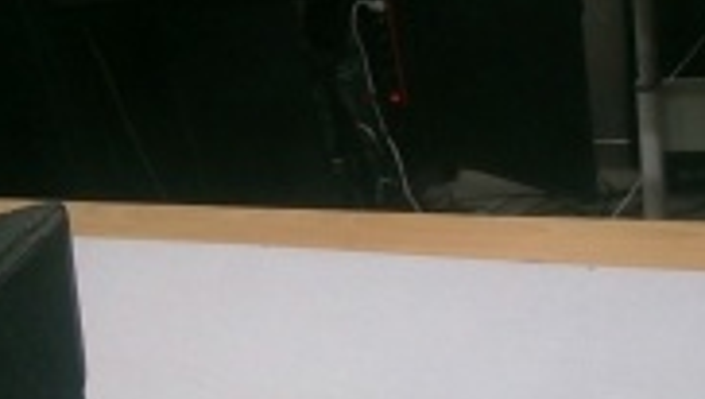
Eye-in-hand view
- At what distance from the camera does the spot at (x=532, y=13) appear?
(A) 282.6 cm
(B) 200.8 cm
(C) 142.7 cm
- B
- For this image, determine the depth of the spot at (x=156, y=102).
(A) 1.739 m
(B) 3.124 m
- A
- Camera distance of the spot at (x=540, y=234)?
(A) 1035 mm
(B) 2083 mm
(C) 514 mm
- C
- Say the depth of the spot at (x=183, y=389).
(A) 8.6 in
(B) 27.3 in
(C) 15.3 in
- C
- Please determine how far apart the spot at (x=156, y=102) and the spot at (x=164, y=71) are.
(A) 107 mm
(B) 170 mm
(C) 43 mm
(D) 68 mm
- D
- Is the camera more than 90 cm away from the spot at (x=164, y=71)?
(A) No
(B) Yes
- B
